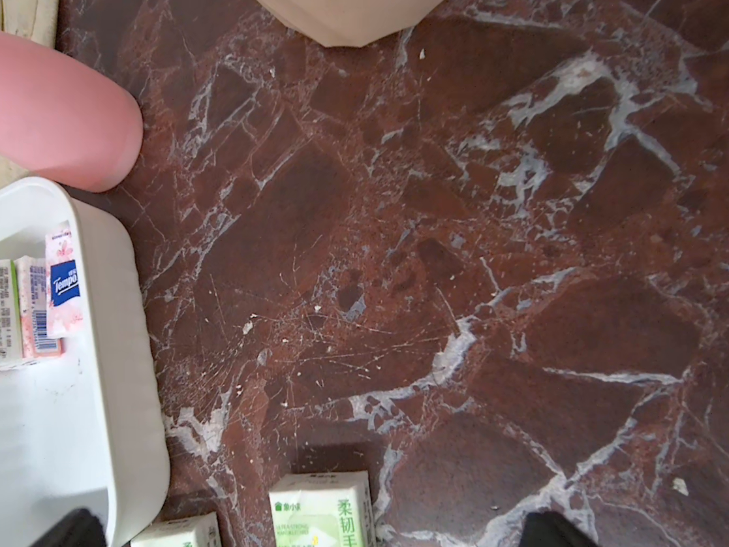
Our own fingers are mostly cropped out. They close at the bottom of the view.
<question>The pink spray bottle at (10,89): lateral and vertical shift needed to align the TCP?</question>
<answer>18.6 centimetres to the left; 6.3 centimetres up.</answer>
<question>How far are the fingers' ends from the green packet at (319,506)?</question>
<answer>Approximately 16.3 centimetres.</answer>
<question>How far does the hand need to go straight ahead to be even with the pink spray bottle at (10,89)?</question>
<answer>Approximately 22.3 centimetres.</answer>
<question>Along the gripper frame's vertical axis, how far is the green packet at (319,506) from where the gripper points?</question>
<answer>12.7 centimetres down.</answer>
